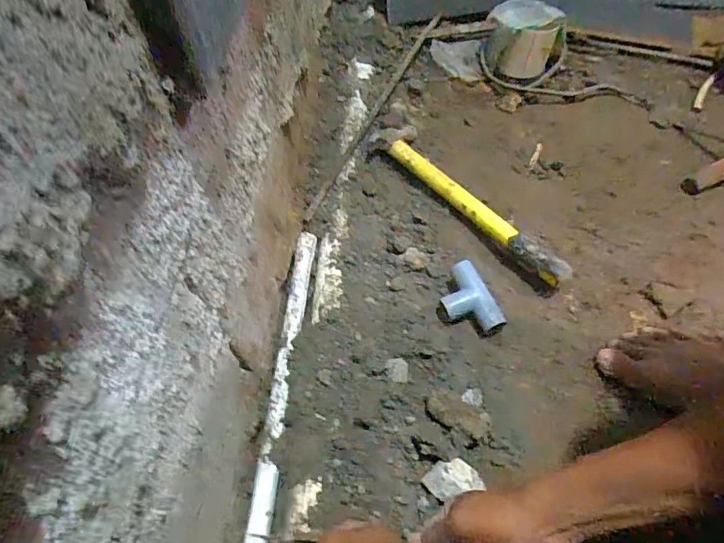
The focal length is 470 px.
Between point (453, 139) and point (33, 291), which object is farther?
point (453, 139)

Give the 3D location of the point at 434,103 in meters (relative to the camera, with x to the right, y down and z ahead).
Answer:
(0.123, -0.287, 0.801)

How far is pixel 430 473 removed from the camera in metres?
0.453

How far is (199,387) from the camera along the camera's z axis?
375mm

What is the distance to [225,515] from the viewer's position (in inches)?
16.96

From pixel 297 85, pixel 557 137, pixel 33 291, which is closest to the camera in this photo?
pixel 33 291

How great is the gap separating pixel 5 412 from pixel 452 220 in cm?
53.5

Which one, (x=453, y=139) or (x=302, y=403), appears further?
(x=453, y=139)

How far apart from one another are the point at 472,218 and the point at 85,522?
0.516m

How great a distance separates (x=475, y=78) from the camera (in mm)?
808

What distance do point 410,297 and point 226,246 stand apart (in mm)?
240

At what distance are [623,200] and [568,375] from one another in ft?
0.983

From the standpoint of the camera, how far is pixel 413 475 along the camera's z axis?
454 mm

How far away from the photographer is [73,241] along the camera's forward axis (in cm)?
21.0

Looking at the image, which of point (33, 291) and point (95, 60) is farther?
point (95, 60)

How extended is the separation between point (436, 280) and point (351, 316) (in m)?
0.116

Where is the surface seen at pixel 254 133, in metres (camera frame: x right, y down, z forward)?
(-0.113, -0.145, 0.491)

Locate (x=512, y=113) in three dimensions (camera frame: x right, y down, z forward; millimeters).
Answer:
(247, -260, 769)

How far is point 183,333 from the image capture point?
1.134ft

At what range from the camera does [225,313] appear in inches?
16.59

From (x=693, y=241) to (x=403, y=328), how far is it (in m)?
0.401

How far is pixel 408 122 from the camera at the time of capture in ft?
2.456

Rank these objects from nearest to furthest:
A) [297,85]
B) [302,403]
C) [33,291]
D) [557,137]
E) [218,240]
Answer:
1. [33,291]
2. [218,240]
3. [302,403]
4. [297,85]
5. [557,137]
